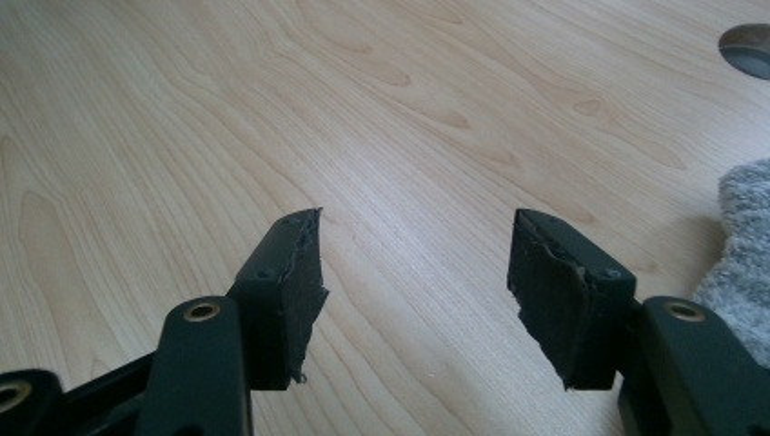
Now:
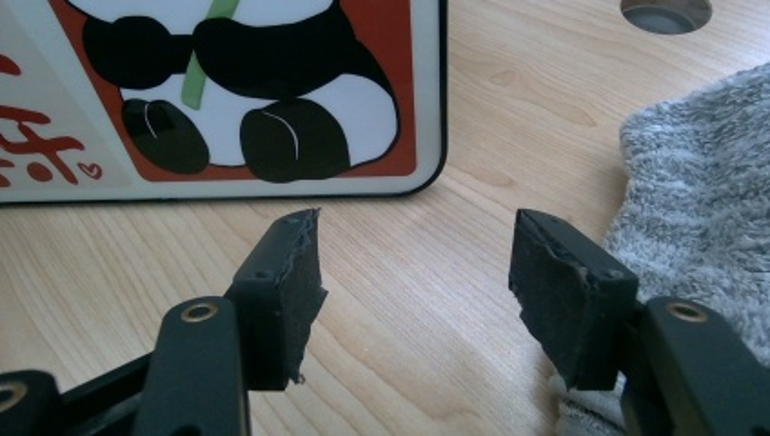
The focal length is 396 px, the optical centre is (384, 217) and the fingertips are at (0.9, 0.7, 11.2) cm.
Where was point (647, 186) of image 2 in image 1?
[755, 246]
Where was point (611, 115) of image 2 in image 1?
[703, 160]
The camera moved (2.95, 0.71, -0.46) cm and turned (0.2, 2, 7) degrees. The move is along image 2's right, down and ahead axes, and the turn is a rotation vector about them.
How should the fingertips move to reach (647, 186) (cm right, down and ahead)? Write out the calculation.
Match in image 1: (755, 246)
Lens distortion: small
Corrected for the turn = (755, 246) rotated by (-0.2, -2, -7) degrees = (731, 203)
Parallax in x = 731 - 647 = 84 px
Pixels from centre = 731 - 384 = 347 px
Depth = (focal length · move right - pixels from centre · move ahead) / parallax = (396 · 2.95 - 347 · (-0.46)) / 84 = (1168.2 - (-159.62)) / 84 = 1327.82 / 84 = 15.8 cm
Right of the camera = (x - centre x) · depth / focal length = (647 - 384) · 15.8 / 396 = 10.5 cm
Down from the camera = (y - centre y) · depth / focal length = (186 - 217) · 15.8 / 396 = -1.2 cm
Offset = (right, down, depth) - fingertips = (10.5, -1.2, 15.8) - (0.9, 0.7, 11.2) = (9.6, -1.9, 4.6) cm
Between the fingers? no
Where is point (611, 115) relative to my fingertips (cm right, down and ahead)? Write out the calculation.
Match in image 1: (703, 160)
Lens distortion: small
Corrected for the turn = (703, 160) rotated by (-0.2, -2, -7) degrees = (672, 126)
Parallax in x = 672 - 611 = 61 px
Pixels from centre = 672 - 384 = 288 px
Depth = (focal length · move right - pixels from centre · move ahead) / parallax = (396 · 2.95 - 288 · (-0.46)) / 61 = (1168.2 - (-132.48)) / 61 = 1300.68 / 61 = 21.3 cm
Right of the camera = (x - centre x) · depth / focal length = (611 - 384) · 21.3 / 396 = 12.2 cm
Down from the camera = (y - centre y) · depth / focal length = (115 - 217) · 21.3 / 396 = -5.5 cm
Offset = (right, down, depth) - fingertips = (12.2, -5.5, 21.3) - (0.9, 0.7, 11.2) = (11.3, -6.2, 10.1) cm
Between the fingers? no
